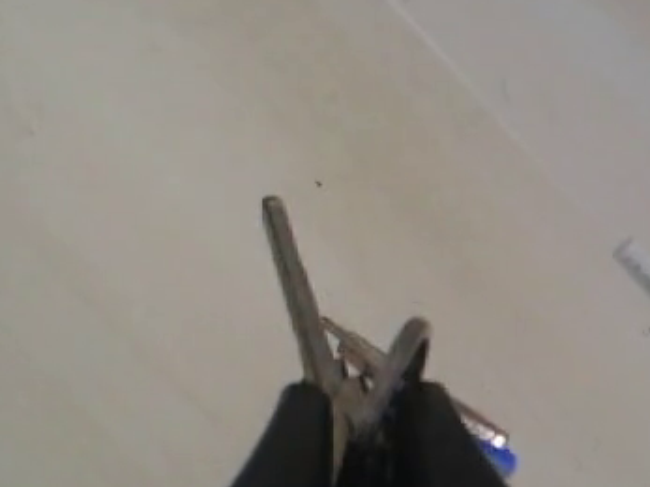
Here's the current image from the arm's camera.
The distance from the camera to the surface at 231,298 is 26 centimeters.
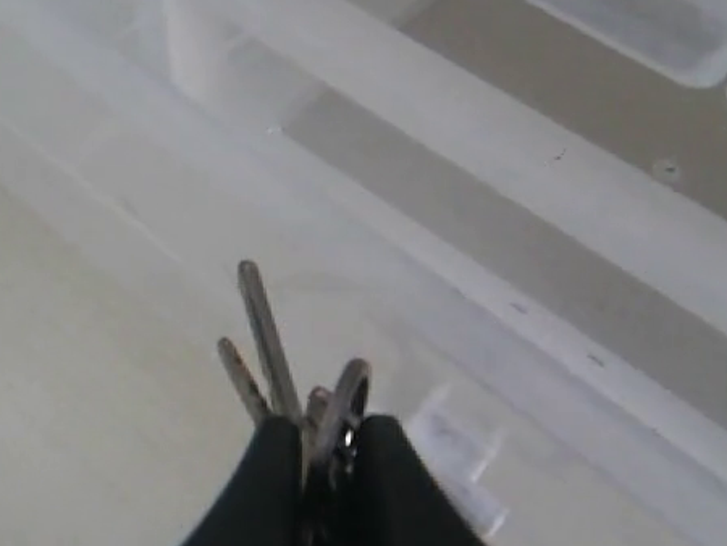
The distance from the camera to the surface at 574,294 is 29 centimeters.
